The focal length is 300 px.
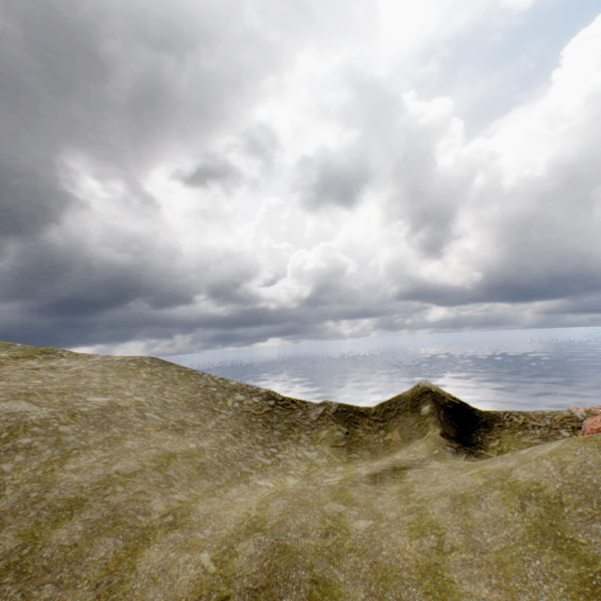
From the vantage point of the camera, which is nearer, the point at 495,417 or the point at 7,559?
the point at 7,559

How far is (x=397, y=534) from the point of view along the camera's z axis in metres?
10.1

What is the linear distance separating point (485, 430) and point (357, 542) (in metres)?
22.3

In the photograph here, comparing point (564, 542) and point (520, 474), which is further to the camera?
point (520, 474)

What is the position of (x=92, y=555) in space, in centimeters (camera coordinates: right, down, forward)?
(-632, 774, 912)

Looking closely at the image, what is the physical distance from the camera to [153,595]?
315 inches

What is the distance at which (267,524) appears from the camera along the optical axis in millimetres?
10312

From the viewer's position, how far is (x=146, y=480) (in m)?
13.1

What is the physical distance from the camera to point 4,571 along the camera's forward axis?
8352mm

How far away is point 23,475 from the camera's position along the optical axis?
12070mm

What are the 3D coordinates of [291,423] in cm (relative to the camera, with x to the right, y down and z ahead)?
(-86, 1179, 2891)

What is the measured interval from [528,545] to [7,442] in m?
20.0

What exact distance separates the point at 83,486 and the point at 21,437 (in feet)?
16.7

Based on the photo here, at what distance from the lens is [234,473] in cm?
1773

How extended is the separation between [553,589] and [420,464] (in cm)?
1246

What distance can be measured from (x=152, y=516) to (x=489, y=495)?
12.2 meters

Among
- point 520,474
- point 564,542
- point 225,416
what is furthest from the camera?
point 225,416

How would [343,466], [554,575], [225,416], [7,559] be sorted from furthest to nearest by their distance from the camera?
[225,416]
[343,466]
[7,559]
[554,575]

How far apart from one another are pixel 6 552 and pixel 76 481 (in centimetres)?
327

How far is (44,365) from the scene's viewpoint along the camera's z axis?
31.1 metres

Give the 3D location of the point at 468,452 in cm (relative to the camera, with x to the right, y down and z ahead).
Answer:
(1280, 1158, 2295)

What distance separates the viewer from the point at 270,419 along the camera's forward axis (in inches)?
1142

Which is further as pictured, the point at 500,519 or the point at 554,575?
the point at 500,519
